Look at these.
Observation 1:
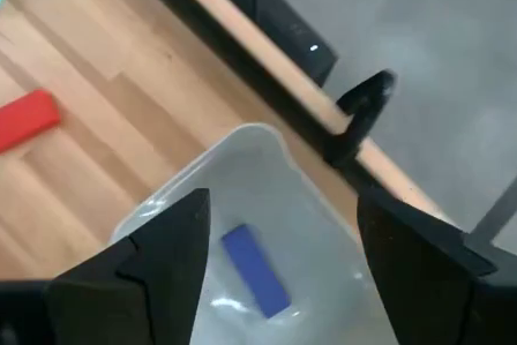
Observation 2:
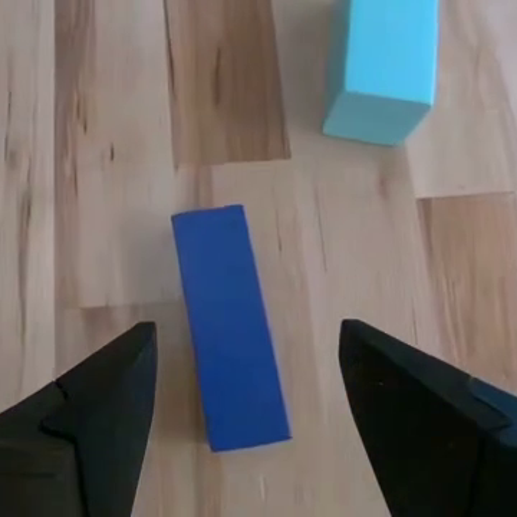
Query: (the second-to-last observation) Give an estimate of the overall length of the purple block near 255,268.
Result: Around 0.078 m
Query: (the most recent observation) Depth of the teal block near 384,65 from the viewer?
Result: Around 0.149 m
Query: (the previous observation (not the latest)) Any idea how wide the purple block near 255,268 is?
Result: Around 0.027 m
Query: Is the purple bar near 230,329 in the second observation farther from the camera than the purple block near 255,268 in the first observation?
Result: Nope
